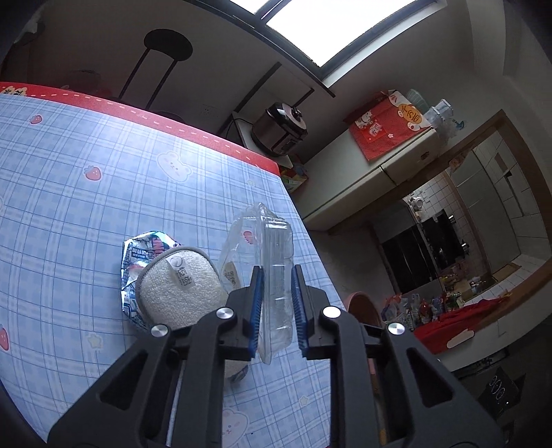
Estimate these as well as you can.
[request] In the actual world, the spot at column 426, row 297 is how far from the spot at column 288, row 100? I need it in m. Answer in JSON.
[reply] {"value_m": 3.10}
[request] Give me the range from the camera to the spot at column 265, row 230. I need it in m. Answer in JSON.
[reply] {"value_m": 0.11}
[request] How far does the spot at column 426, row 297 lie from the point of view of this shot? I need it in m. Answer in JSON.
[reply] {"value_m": 2.42}
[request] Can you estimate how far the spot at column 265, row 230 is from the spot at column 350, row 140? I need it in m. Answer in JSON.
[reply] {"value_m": 1.62}
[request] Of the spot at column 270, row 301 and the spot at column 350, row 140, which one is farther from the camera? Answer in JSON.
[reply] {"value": "spot at column 350, row 140"}
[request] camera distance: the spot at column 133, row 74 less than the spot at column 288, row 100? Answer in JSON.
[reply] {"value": true}
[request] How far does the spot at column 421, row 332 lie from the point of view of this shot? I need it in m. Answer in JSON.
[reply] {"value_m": 1.48}
